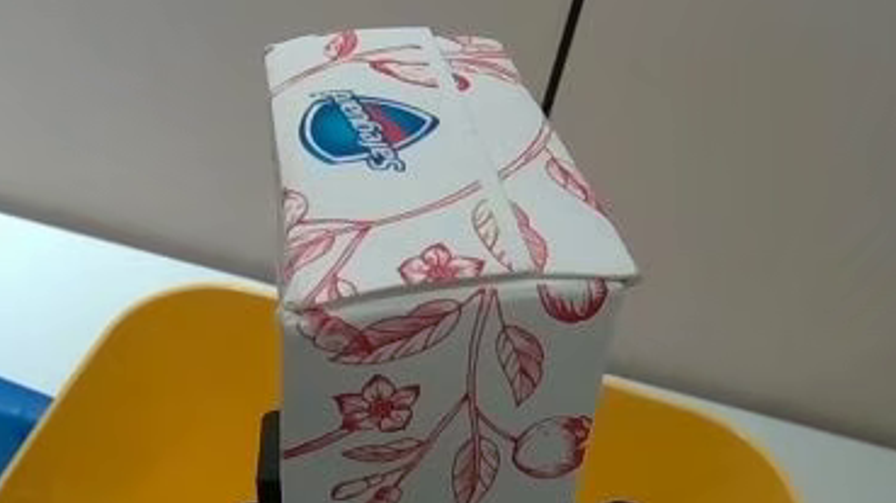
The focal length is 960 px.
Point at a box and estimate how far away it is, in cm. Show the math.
Location: (423, 338)
Endpoints: (285, 339), (613, 327)
Size in pixels = √((613 - 285)² + (339 - 327)²) = 328 px
Actual size ≈ 3.3 cm
Distance = focal length · actual size / size in pixels = 960 · 3.3 / 328 = 9.7 cm
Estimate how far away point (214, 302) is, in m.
0.265
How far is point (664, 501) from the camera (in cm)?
25.8
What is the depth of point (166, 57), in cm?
36.5
